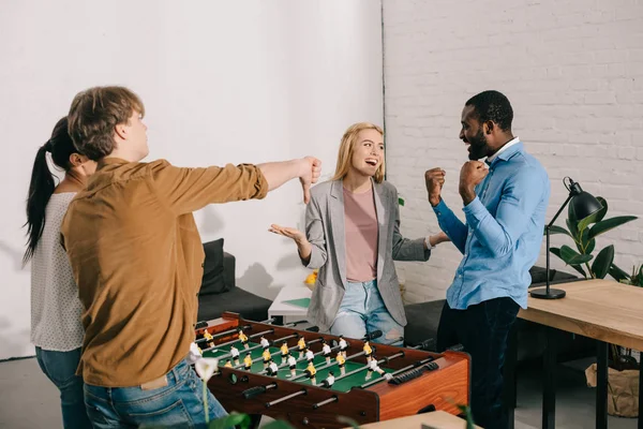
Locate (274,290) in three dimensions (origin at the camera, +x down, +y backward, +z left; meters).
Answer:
(0.61, -6.25, 0.38)

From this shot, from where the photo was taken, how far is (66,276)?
2.38 meters

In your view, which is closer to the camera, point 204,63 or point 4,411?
point 4,411

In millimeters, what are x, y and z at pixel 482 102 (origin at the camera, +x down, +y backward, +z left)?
(-430, -2951, -619)

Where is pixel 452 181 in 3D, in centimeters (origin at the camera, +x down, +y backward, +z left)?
(-24, -572, -98)

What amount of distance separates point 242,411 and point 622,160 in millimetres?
2910

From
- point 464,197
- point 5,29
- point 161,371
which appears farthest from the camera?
point 5,29

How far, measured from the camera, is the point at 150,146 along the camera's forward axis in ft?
18.3

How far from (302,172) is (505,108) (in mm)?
1169

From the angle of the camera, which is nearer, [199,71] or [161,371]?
[161,371]

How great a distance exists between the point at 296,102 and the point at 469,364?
3.93 meters

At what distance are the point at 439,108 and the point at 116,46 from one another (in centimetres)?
240

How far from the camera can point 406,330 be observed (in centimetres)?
446

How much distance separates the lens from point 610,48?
4449 mm

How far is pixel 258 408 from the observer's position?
2516mm

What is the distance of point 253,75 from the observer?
19.5 feet

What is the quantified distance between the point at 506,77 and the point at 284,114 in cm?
179

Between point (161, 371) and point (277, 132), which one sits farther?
point (277, 132)

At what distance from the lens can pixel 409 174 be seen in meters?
6.20

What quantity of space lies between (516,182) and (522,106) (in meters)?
2.45

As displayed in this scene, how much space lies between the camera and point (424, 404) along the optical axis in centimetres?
237

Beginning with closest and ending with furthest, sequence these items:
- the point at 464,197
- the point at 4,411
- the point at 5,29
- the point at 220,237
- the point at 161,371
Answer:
the point at 161,371, the point at 464,197, the point at 4,411, the point at 5,29, the point at 220,237

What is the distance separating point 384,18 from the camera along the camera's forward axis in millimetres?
6410
